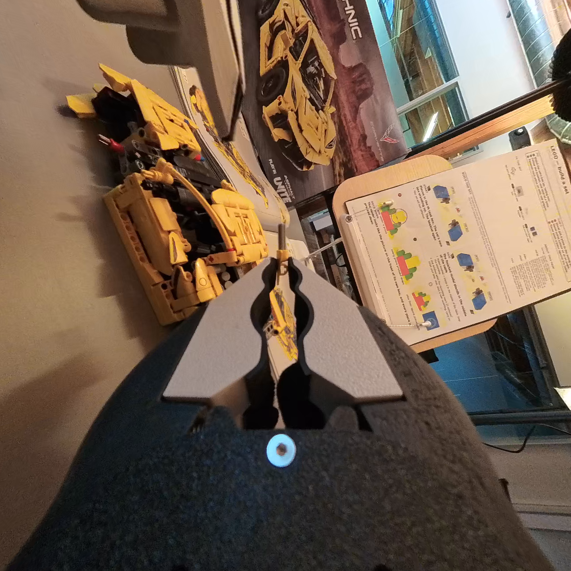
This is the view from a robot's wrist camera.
Input: I want the one farther from the camera, point (172, 304) or the grey axle near (281, 247).
A: point (172, 304)
B: the grey axle near (281, 247)
Output: A: point (172, 304)
Input: I want the depth gap: how far behind point (334, 44) is point (460, 357)?
A: 670.8 cm
B: 350.7 cm
Output: B: 350.7 cm
Input: Is the gap between the camera and point (493, 348) smaller than 800 cm?
A: Yes
B: No
Output: A: Yes
Input: Give me the depth of point (168, 372).
A: 1.6 cm
B: 7.0 cm
C: 3.4 cm
D: 14.5 cm
Output: B: 7.0 cm
Input: For my depth test, please say which of point (416, 43) and point (41, 134) is the farther object.
A: point (416, 43)
B: point (41, 134)
Output: A: point (416, 43)
Input: What's the as-the-crow-flies distance from the grey axle near (281, 247) to point (493, 348)?
A: 1045.9 cm
B: 500.8 cm
Output: B: 500.8 cm
Input: how far point (172, 304) from point (41, 134)
A: 12.9 cm
B: 7.2 cm
C: 23.0 cm
Output: A: 12.9 cm
